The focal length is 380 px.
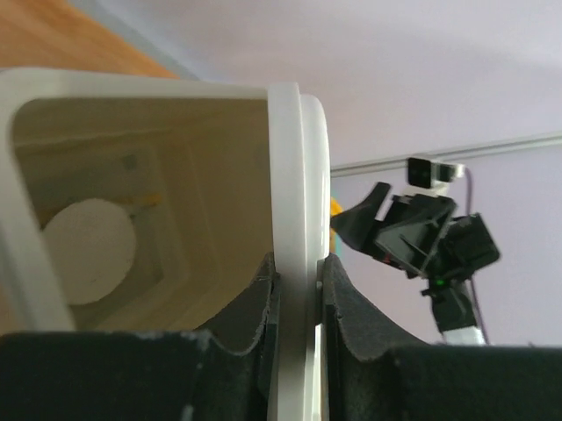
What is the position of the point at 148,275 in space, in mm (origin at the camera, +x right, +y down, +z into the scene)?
(-129, 64, 379)

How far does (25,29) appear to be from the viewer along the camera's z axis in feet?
1.016

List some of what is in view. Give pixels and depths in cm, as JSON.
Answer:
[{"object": "white disc", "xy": [90, 250], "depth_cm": 31.1}]

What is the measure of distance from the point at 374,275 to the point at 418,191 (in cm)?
61.8

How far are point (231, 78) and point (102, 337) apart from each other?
0.579 meters

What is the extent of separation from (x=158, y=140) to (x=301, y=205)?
0.316 metres

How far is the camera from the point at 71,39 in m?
0.350

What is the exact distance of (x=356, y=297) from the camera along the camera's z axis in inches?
3.80

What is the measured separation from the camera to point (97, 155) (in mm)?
342

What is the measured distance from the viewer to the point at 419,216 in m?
0.444

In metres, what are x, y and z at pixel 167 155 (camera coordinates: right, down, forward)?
(-0.119, -0.058, 0.408)

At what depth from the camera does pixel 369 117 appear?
2.526 feet

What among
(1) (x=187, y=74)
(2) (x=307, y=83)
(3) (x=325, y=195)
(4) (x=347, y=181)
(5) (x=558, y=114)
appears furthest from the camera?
(4) (x=347, y=181)

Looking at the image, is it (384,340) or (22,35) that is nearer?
(384,340)

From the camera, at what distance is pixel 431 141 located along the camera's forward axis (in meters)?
0.936

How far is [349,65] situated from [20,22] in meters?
0.398

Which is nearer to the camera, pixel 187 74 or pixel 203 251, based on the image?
pixel 203 251

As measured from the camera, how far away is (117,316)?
1.109 ft
